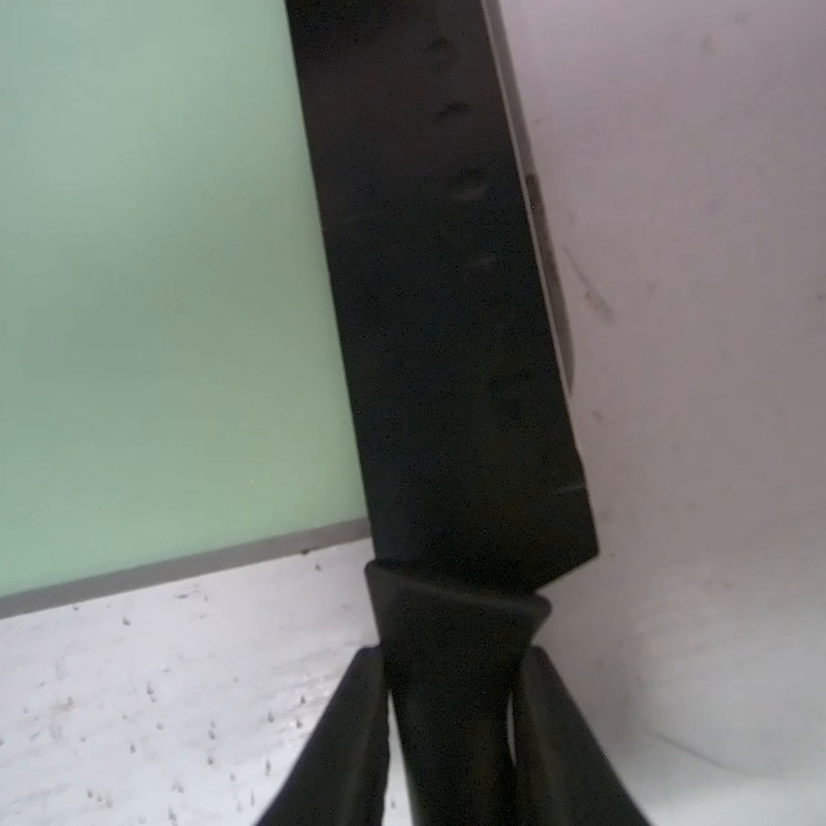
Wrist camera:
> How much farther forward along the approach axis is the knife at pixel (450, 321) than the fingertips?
3.0 cm
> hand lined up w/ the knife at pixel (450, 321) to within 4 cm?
nope
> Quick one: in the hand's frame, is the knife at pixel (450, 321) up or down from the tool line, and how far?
6.1 cm up
